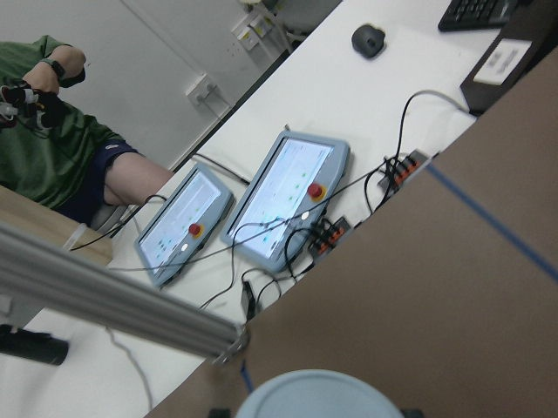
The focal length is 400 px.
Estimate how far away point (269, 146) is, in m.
1.01
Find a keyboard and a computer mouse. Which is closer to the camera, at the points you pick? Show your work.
Keyboard: at (466, 15), depth ≈ 79.7 cm
Computer mouse: at (367, 38), depth ≈ 92.6 cm
Depths: 79.7 < 92.6
Closer to the camera: keyboard
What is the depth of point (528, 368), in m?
0.41
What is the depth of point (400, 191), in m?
0.59
